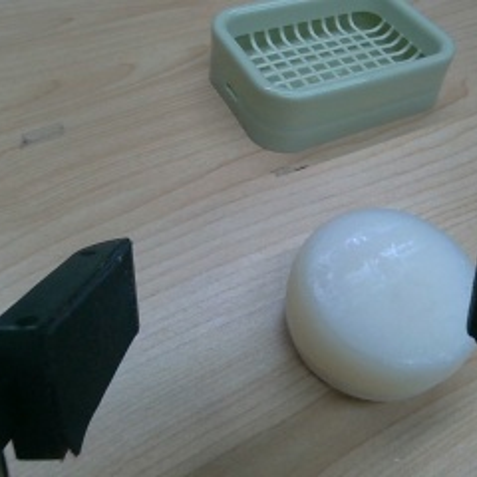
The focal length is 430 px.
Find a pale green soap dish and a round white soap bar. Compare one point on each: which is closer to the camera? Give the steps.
Pale green soap dish: pixel (328, 66), depth ≈ 24.1 cm
Round white soap bar: pixel (380, 279), depth ≈ 14.0 cm
Compare the depths: 14.0 < 24.1
Answer: round white soap bar
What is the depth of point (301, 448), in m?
0.146
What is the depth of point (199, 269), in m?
0.181
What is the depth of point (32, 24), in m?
0.269
